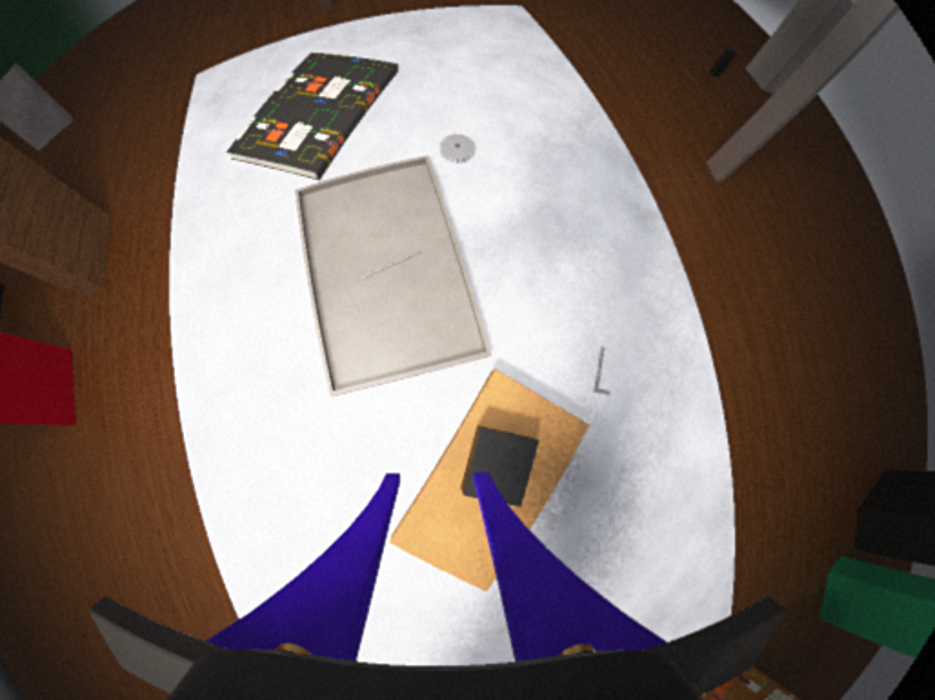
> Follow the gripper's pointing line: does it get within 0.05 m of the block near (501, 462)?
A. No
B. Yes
A
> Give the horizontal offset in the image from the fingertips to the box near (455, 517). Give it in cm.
Right 1.8 cm
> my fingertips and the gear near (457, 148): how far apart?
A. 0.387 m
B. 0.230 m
A
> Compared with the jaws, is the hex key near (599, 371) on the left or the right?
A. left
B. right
B
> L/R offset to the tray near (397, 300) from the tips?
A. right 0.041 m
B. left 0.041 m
B
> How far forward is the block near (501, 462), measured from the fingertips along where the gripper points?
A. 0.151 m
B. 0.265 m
A
